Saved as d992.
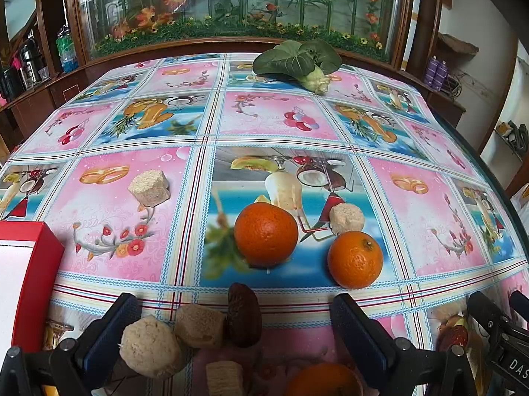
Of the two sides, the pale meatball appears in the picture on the left.
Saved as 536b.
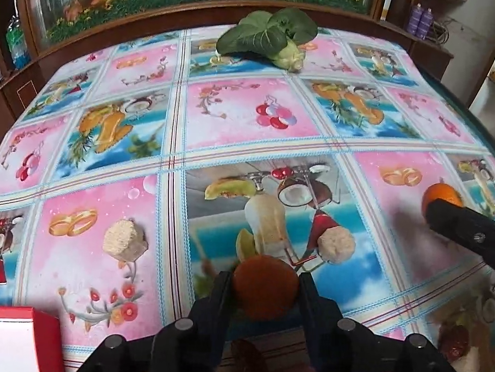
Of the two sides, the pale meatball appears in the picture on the right.
